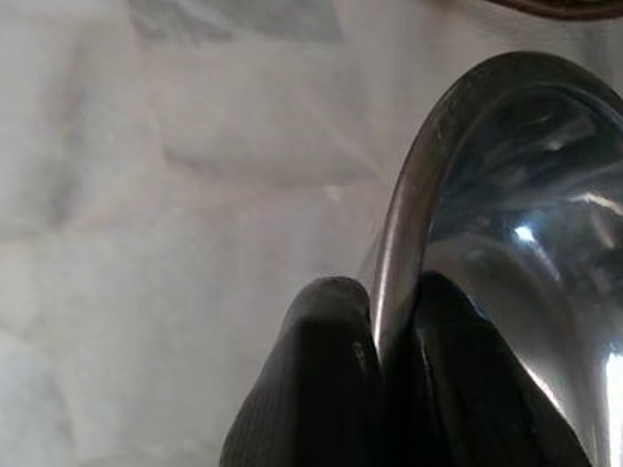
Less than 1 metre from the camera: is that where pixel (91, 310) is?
Yes.
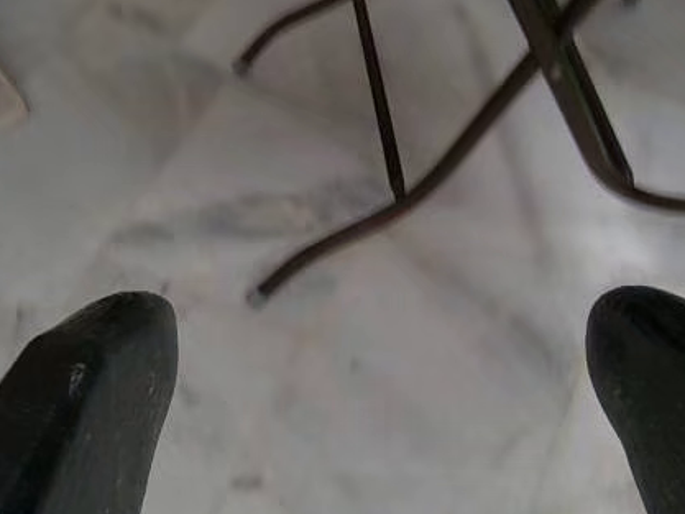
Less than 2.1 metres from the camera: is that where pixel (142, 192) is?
Yes.
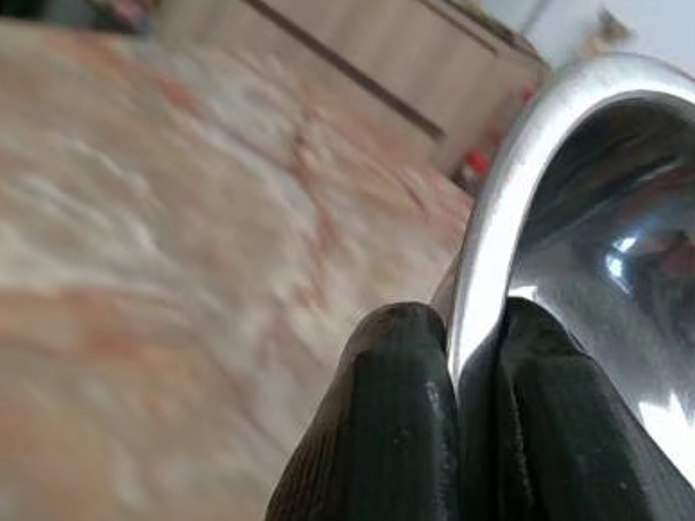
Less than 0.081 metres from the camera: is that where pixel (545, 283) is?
No.
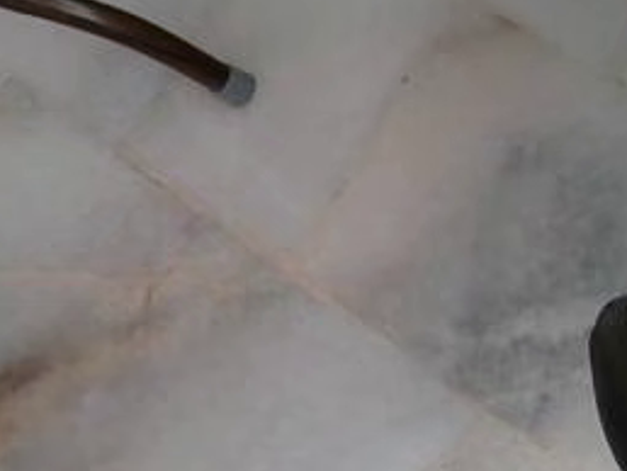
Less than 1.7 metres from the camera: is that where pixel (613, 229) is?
Yes.
